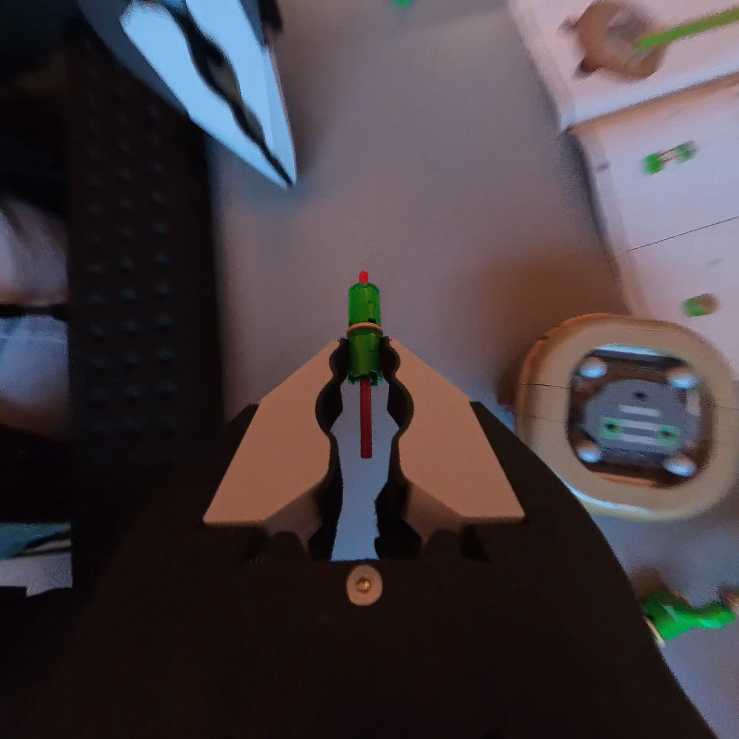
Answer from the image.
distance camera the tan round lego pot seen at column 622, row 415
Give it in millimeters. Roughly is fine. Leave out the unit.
144
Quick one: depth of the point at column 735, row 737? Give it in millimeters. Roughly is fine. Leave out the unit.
174
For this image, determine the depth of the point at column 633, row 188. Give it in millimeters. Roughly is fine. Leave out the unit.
199
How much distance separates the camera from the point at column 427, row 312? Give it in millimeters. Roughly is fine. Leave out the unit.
210
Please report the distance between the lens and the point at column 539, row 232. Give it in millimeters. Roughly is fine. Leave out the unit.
210
